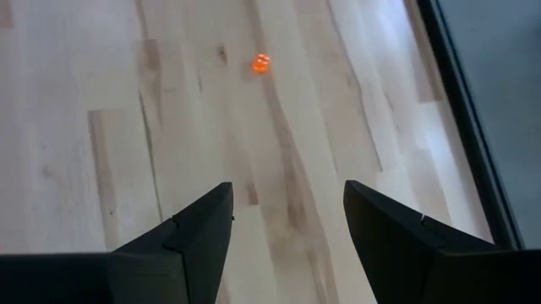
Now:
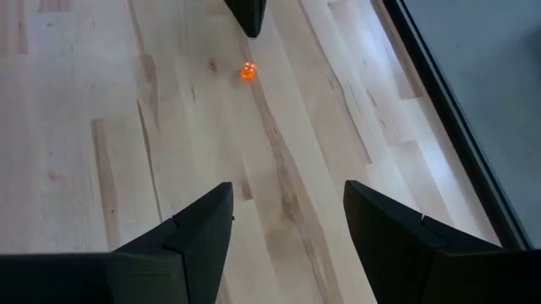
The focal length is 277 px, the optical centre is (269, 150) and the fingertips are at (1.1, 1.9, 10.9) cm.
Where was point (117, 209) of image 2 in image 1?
[115, 211]
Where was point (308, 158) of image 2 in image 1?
[318, 161]
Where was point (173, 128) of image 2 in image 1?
[177, 124]
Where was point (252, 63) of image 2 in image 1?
[266, 55]
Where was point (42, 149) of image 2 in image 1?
[35, 143]
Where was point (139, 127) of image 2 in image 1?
[140, 121]
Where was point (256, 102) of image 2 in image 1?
[267, 97]
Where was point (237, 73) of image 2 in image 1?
[249, 65]
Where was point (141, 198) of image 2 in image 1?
[141, 199]
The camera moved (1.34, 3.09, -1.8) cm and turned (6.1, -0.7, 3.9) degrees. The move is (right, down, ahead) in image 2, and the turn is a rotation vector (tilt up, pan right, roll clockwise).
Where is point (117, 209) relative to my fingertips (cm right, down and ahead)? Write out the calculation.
In image 1: (115, 211)
Lens distortion: small
Without the rotation = (115, 211) rotated by (-6.1, 0.7, -3.9) degrees = (120, 253)
Shift in y = 253 - 209 = 44 px
Pixels from centre = 253 - 150 = 103 px
Depth = (focal length * move down - pixels from centre * move ahead) / shift = (277 * 3.09 - 103 * (-1.8)) / 44 = (855.93 - (-185.4)) / 44 = 1041.33 / 44 = 23.7 cm
Right of the camera ~ -13.2 cm
Down from the camera ~ 5.1 cm
Offset = (right, down, depth) - fingertips = (-13.2, 5.1, 23.7) - (1.1, 1.9, 10.9) = (-14.3, 3.2, 12.8) cm
Would closing now pinch that exact spot? no
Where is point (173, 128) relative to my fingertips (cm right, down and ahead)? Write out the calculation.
In image 1: (177, 124)
Lens distortion: small
Without the rotation = (177, 124) rotated by (-6.1, 0.7, -3.9) degrees = (180, 160)
Shift in y = 160 - 128 = 32 px
Pixels from centre = 160 - 150 = 10 px
Depth = (focal length * move down - pixels from centre * move ahead) / shift = (277 * 3.09 - 10 * (-1.8)) / 32 = (855.93 - (-18)) / 32 = 873.93 / 32 = 27.3 cm
Right of the camera = (x - centre x) * depth / focal length = (173 - 269) * 27.3 / 277 = -9.5 cm
Down from the camera = (y - centre y) * depth / focal length = (128 - 150) * 27.3 / 277 = -2.2 cm
Offset = (right, down, depth) - fingertips = (-9.5, -2.2, 27.3) - (1.1, 1.9, 10.9) = (-10.6, -4.1, 16.4) cm
Would closing now pinch that exact spot? no
